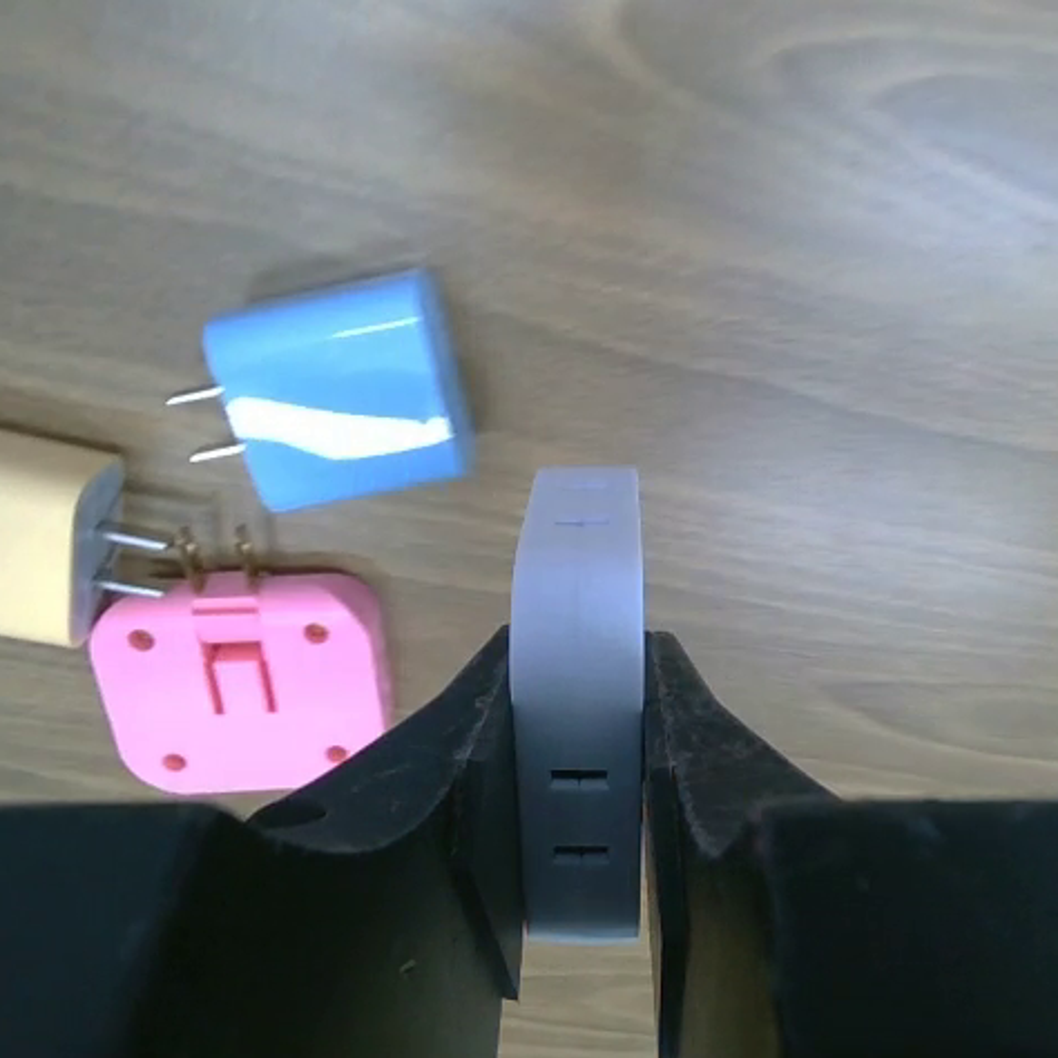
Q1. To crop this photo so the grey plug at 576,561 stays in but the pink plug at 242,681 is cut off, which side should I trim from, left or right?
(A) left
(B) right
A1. A

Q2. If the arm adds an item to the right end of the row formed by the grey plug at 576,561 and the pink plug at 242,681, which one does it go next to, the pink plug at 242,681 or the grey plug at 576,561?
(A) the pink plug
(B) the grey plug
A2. B

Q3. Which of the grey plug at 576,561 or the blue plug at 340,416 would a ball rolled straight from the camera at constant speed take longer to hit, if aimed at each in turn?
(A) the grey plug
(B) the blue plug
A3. B

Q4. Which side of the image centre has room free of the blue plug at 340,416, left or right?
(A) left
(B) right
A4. B

